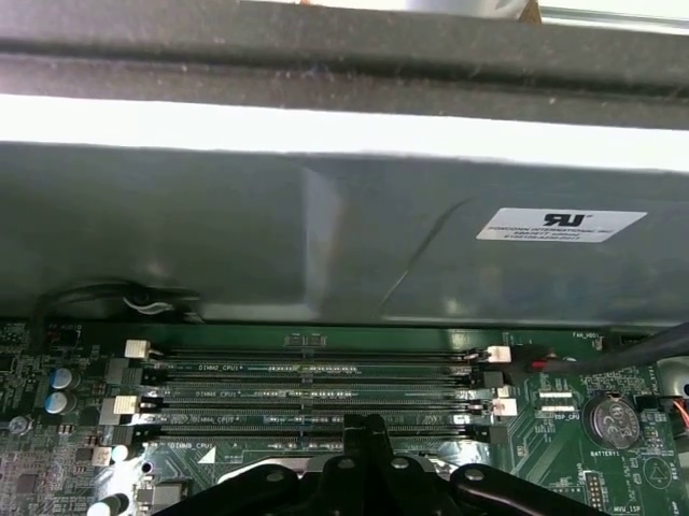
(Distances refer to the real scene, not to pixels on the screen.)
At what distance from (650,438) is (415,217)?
0.577 feet

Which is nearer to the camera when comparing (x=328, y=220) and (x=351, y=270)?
(x=328, y=220)

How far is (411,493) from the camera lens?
9.1 centimetres

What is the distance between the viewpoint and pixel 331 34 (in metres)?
0.045

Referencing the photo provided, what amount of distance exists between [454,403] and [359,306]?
0.062 m

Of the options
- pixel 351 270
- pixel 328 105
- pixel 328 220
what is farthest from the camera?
pixel 351 270

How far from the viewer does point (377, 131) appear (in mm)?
45

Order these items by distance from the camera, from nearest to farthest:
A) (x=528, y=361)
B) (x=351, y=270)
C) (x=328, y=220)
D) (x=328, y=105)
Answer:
(x=328, y=105)
(x=328, y=220)
(x=351, y=270)
(x=528, y=361)

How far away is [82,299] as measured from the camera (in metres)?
0.142

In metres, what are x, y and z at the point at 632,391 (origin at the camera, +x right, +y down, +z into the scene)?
(0.130, 0.058, 0.190)

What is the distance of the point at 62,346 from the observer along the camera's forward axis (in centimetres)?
17.5

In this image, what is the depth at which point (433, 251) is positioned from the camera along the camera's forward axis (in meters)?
0.107

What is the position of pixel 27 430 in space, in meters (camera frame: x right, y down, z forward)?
(-0.124, 0.065, 0.164)

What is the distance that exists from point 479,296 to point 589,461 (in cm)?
9.8

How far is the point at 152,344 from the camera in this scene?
0.170 meters

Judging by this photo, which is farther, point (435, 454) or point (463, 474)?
point (435, 454)

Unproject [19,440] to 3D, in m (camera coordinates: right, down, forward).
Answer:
(-0.126, 0.069, 0.163)

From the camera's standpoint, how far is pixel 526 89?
4.8cm

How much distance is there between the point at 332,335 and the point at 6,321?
0.137 metres

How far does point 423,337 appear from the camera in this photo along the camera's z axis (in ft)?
0.617

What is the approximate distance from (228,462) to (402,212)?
0.436ft

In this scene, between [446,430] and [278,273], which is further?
[446,430]

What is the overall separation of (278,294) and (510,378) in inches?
3.81
